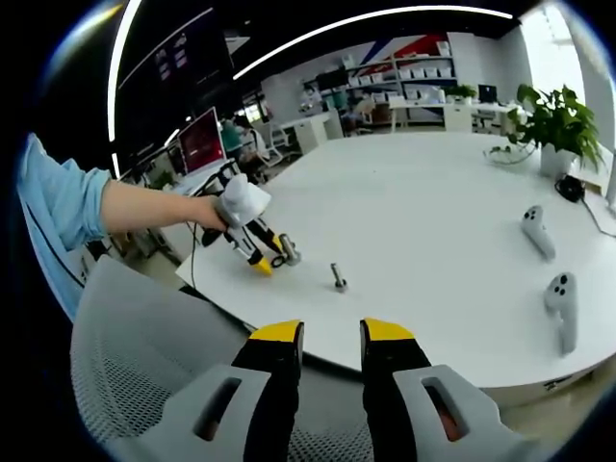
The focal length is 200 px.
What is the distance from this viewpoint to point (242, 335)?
0.317m

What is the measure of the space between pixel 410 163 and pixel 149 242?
4285 millimetres

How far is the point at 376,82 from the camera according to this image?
3970 millimetres

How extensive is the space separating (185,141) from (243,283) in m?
0.849

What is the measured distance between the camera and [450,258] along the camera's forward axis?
30.6 centimetres

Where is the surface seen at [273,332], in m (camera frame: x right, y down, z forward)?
(-0.025, 0.051, 0.091)

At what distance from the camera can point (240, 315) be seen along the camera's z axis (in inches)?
13.49

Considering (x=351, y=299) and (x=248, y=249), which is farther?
(x=248, y=249)

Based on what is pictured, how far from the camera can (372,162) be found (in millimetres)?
750

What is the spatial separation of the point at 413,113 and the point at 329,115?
2242 millimetres

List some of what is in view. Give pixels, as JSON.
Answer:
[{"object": "mesh chair", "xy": [135, 346]}]

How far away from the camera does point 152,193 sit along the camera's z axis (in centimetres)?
24.4

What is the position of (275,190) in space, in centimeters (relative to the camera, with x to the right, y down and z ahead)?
(-19.0, -16.6, 79.6)

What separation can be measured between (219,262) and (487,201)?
2.366 ft

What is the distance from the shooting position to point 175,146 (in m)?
3.899

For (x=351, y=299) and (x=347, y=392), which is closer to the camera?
(x=347, y=392)

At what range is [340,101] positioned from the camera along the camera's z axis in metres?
3.478

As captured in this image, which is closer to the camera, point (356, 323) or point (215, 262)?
point (356, 323)
